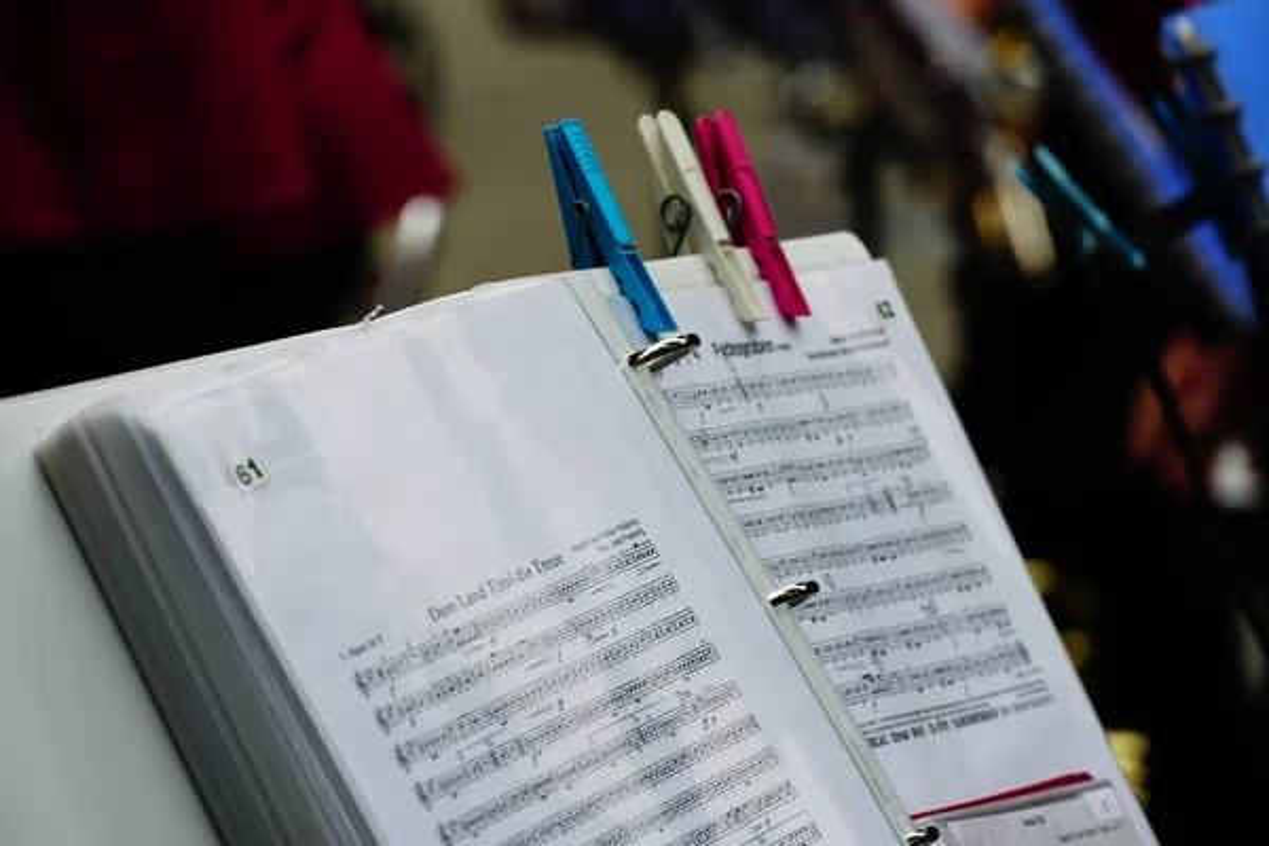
Estimate depth: the spot at pixel x=1001, y=722.
A: 28.5 cm
B: 130.1 cm
C: 78.5 cm
D: 47.3 cm
C: 78.5 cm

Estimate depth: the blue clothespin @ x=601, y=225.
A: 139.3 cm
B: 74.2 cm
B: 74.2 cm

Estimate depth: the white clothespin @ x=699, y=210.
A: 24.6 cm
B: 53.4 cm
C: 36.2 cm
D: 78.6 cm
D: 78.6 cm

Estimate depth: the sheet music page @ x=883, y=538.
A: 366.0 cm
B: 169.5 cm
C: 78.5 cm
C: 78.5 cm

